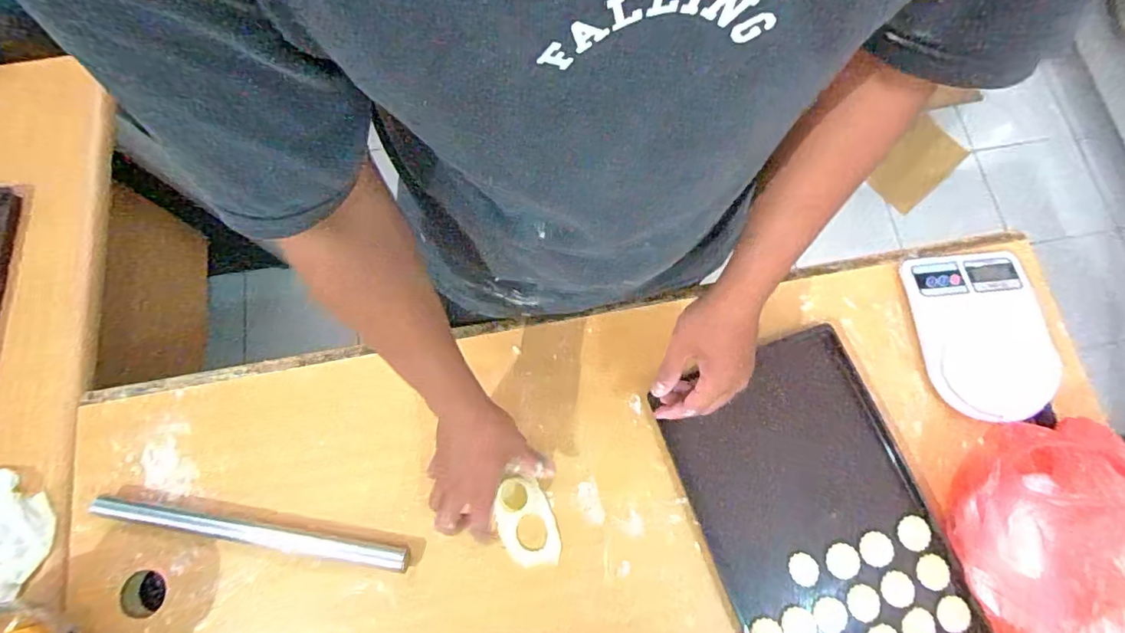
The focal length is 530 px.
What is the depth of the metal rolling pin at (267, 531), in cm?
59.2
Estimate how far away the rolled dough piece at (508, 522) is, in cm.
58.9
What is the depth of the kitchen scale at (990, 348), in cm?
62.3
